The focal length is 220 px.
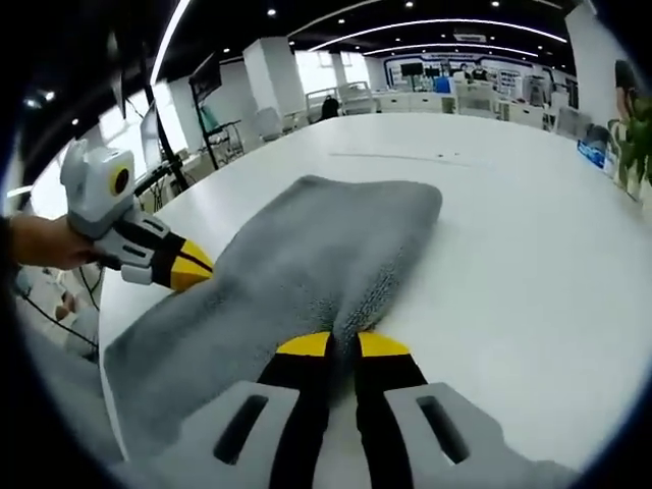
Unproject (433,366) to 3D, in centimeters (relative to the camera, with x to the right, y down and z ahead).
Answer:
(5.4, 7.3, 9.7)

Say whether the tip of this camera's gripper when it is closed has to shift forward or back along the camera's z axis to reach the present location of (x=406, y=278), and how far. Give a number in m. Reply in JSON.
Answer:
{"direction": "forward", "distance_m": 0.024}

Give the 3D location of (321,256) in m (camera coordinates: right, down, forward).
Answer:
(-0.012, 0.014, 0.163)

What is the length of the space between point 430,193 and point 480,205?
0.074 meters

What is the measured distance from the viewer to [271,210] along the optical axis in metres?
0.239

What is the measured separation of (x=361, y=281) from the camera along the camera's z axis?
13.2 cm

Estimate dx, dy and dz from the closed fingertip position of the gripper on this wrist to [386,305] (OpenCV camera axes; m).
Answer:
(0.020, -0.013, 0.001)

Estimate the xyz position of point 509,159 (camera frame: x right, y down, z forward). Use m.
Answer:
(0.315, -0.142, 0.280)

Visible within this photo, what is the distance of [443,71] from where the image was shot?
3888 millimetres

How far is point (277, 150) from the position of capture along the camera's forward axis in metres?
0.618

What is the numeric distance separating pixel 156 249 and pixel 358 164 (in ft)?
1.055

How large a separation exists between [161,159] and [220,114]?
14.054ft

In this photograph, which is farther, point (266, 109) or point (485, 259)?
point (266, 109)

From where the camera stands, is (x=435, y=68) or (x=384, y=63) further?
(x=384, y=63)

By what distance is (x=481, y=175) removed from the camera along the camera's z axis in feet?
0.818

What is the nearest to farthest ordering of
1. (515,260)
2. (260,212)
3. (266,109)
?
1. (515,260)
2. (260,212)
3. (266,109)

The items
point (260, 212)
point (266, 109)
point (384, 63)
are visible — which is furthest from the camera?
point (384, 63)

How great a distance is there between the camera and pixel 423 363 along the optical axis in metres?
0.101

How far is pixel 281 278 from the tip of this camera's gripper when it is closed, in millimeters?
65

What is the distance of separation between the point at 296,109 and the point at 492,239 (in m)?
4.712

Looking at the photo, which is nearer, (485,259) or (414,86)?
(485,259)

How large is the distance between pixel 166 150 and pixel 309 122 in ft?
7.988

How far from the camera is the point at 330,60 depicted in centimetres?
460.2

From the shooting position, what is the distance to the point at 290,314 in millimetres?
132

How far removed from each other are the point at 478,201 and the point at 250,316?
0.825ft

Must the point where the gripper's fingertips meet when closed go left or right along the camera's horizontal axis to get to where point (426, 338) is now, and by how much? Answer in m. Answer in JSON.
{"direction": "right", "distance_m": 0.042}

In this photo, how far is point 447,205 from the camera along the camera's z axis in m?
0.210
